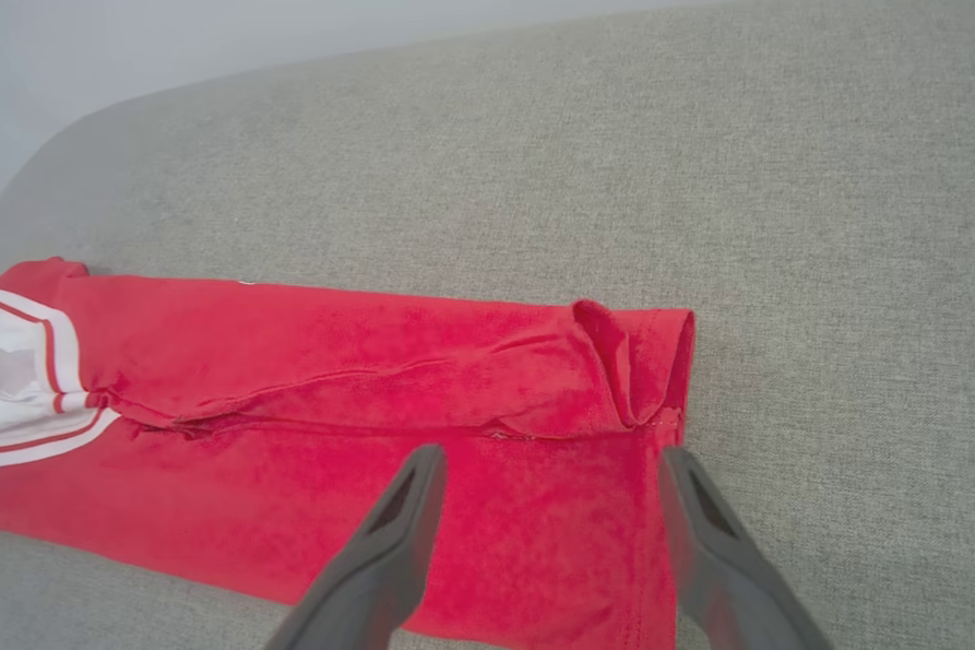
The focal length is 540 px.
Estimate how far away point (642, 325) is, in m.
0.208
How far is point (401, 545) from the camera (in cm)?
8.2
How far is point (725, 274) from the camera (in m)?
0.227
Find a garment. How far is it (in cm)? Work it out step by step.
Location: (340, 380)
Edges: (266, 598), (297, 286)
Size in the image = √((297 - 266)² + (598 - 286)²) = 314 px
Actual size ≈ 14.9 cm
Depth = focal length · actual size / size in the image = 540 · 14.9 / 314 = 25.6 cm
